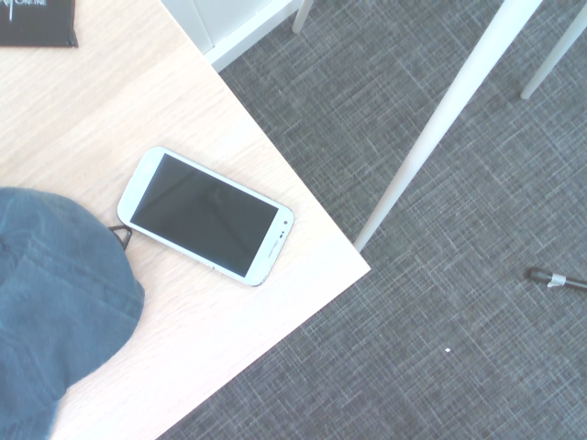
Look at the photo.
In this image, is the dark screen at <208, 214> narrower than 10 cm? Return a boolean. True
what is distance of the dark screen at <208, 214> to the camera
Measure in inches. 17.0 in.
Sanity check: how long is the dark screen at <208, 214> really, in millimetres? It's 98 mm long.
